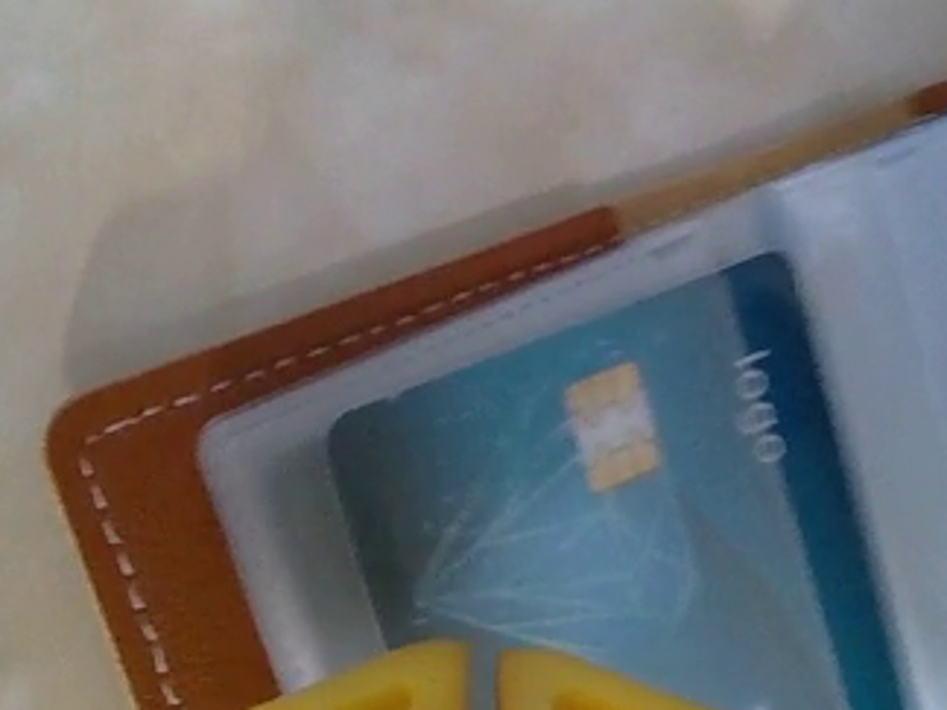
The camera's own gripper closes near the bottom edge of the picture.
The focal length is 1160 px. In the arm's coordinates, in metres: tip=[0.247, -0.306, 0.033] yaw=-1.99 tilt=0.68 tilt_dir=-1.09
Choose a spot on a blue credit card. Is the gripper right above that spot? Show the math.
Blue credit card: pixel (621, 492)
Where the gripper would land: (395, 649)
Gap right in the image ≈ 0.020 m
Gap up in the image ≈ 0.014 m
Image right, in the arm's axes = (cos(yaw), sin(yaw)) = (cos(-1.99), sin(-1.99)) = (-0.407, -0.913)
Image up, in the arm's axes = (-sin(yaw), cos(yaw)) = (0.913, -0.407)
Move = gap right × image right + gap up × image up = 0.020 × (-0.407, -0.913) + 0.014 × (0.913, -0.407) = (0.005, -0.024) m
Target = tip + move = (0.247, -0.306) + (0.005, -0.024) = (0.252, -0.330) m
Length of the move = √(0.005² + (-0.024)²) = 0.025 m
Lined up (within 0.02 m)? 0.025 ≥ 0.02, so no
